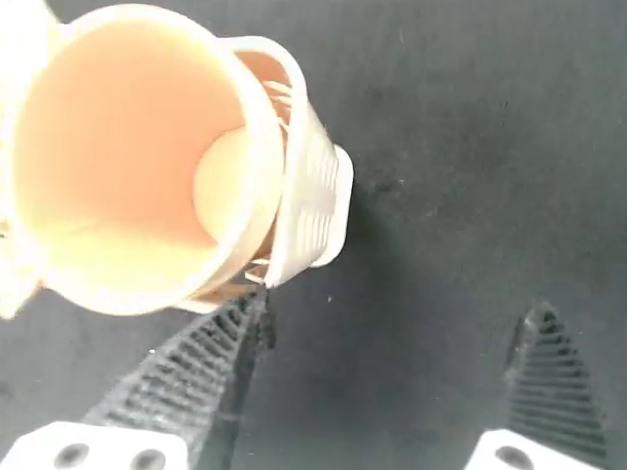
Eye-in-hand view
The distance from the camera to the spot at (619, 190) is 25.1 cm.
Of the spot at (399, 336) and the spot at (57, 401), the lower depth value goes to the spot at (399, 336).
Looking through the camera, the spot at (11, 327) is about 32.9 cm away.
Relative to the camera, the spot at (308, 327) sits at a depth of 29.1 cm.
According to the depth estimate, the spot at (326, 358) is 28.9 cm from the camera.
